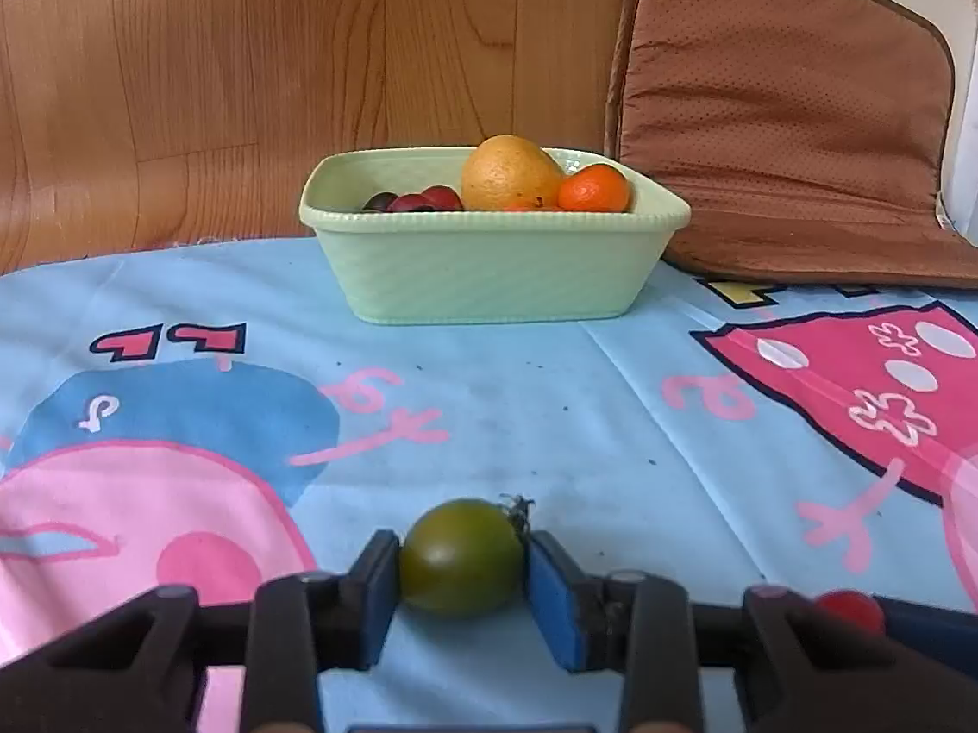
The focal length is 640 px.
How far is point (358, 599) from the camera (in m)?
0.104
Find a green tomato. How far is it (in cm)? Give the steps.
Location: (462, 557)
Endpoints: (463, 619), (465, 498)
Apparent span = sqrt((465 - 463)^2 + (619 - 498)^2) = 121 px
Physical span ≈ 2.8 cm
Distance from the camera = focal length * physical span / apparent span = 640 * 2.8 / 121 = 14.8 cm
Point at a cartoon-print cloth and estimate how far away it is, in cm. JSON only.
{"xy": [629, 410], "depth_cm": 22.5}
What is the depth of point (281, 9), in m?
0.336
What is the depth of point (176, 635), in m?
0.077
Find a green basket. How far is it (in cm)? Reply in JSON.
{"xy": [482, 272], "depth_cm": 25.6}
